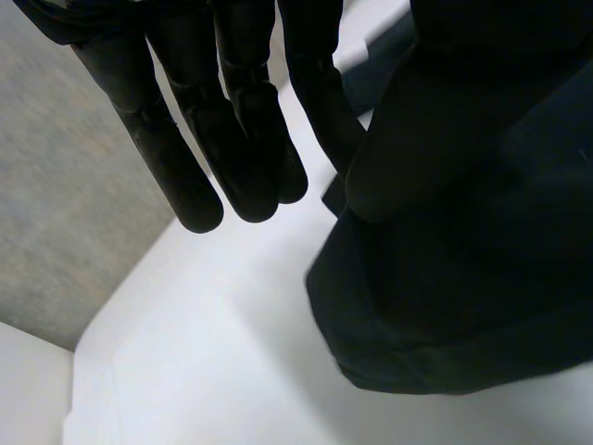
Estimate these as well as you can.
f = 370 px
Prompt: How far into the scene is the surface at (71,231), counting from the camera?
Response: 0.499 m

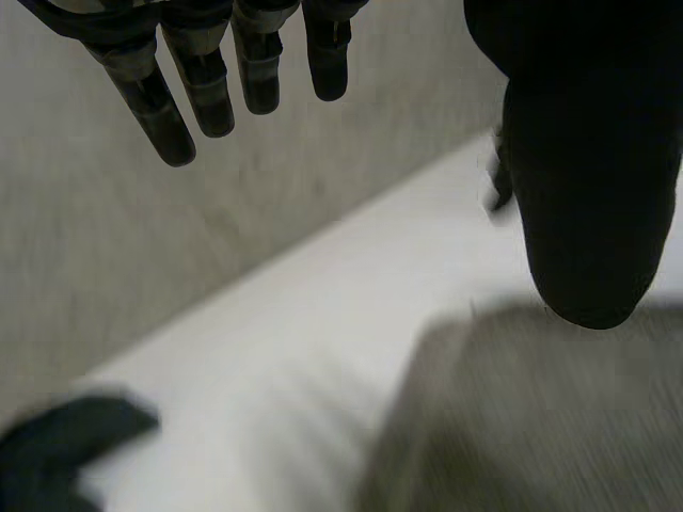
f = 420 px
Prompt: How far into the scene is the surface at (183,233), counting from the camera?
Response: 0.653 m

